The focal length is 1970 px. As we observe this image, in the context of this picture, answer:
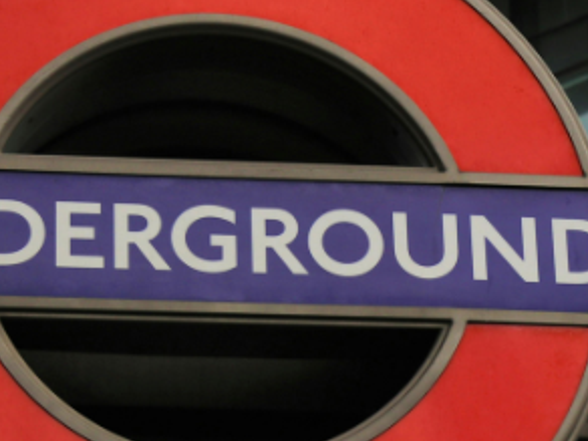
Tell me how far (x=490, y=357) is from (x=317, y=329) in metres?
0.39

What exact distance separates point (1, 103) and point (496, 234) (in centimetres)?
121

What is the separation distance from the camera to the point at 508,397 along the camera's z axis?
171 inches

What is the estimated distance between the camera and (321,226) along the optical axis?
4566 millimetres

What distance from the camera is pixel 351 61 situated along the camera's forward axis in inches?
194

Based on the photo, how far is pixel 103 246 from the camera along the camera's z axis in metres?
4.48

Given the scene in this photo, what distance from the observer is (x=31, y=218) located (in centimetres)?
449

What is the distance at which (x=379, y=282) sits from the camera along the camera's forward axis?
14.8ft

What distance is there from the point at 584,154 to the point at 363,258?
25.5 inches

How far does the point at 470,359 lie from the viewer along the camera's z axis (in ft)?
14.4

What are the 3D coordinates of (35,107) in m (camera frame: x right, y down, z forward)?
(-0.63, -0.28, 4.80)

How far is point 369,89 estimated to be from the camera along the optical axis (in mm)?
4906

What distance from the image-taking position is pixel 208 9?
16.2 feet

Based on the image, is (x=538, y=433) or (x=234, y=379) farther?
(x=234, y=379)

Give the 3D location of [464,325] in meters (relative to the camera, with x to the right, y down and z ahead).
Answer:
(0.38, 0.24, 4.44)

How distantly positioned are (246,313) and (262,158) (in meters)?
1.35

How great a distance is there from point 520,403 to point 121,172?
1060 millimetres

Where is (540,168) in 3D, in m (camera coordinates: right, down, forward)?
(0.59, -0.12, 4.77)

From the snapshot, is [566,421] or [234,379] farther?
[234,379]

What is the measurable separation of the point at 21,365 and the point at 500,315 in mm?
1084
